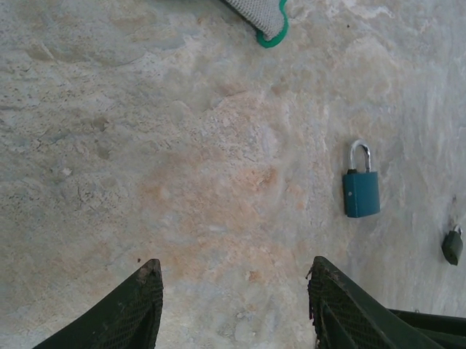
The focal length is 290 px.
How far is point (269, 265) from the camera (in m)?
0.18
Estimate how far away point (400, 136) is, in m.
0.29
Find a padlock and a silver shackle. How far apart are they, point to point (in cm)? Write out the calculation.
Padlock: at (360, 185), depth ≈ 22.2 cm
Silver shackle: at (358, 143), depth ≈ 23.7 cm
Gap in the image plane ≈ 3.5 cm
Depth gap = 23.7 − 22.2 = 1.5 cm
Distance = √(gap in the image plane² + depth gap²) = √(3.5² + 1.5²) = 3.8 cm
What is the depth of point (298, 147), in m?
0.20
